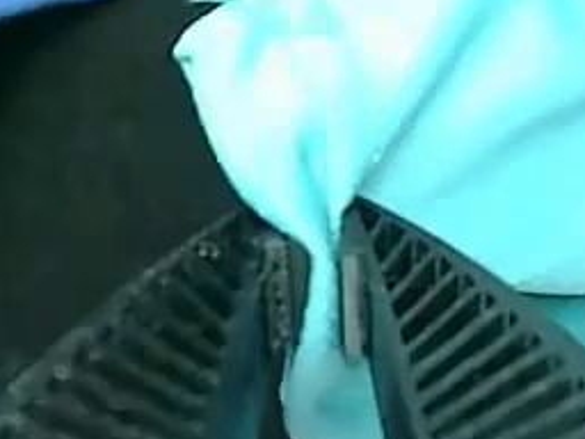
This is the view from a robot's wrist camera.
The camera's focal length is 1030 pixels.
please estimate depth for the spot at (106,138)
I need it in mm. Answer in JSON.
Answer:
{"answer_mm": 267}
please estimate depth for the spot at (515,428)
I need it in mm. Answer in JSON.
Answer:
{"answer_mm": 95}
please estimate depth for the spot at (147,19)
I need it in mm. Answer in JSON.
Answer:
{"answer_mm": 258}
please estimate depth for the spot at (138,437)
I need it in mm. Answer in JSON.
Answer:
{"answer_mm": 96}
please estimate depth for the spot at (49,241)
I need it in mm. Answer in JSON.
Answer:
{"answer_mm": 277}
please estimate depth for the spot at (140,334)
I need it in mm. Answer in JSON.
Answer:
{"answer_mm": 109}
